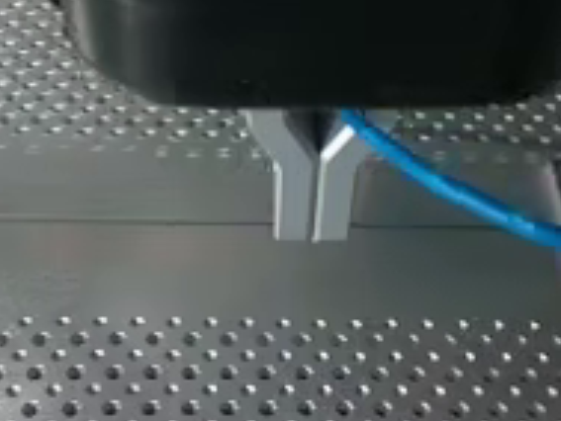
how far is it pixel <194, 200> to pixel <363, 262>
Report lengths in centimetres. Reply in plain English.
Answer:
The distance of pixel <194, 200> from pixel <363, 262> is about 10.8 centimeters.
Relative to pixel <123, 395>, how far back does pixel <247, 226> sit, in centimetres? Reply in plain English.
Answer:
Pixel <247, 226> is more remote from the camera than pixel <123, 395> by 7.5 centimeters.
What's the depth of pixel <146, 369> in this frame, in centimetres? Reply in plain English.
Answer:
Measured from the camera, pixel <146, 369> is 47.5 centimeters away.
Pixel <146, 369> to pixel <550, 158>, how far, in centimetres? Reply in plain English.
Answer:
Measured in 3D, the distance from pixel <146, 369> to pixel <550, 158> is 29.6 centimeters.
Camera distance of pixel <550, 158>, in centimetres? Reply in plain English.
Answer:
The range from the camera to pixel <550, 158> is 59.3 centimeters.
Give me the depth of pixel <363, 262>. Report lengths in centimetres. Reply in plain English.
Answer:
The range from the camera to pixel <363, 262> is 52.9 centimeters.
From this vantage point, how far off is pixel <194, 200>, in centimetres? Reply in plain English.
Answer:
The estimated depth of pixel <194, 200> from the camera is 54.5 centimeters.
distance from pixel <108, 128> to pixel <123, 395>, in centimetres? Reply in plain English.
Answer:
Measured in 3D, the distance from pixel <108, 128> to pixel <123, 395> is 18.8 centimeters.
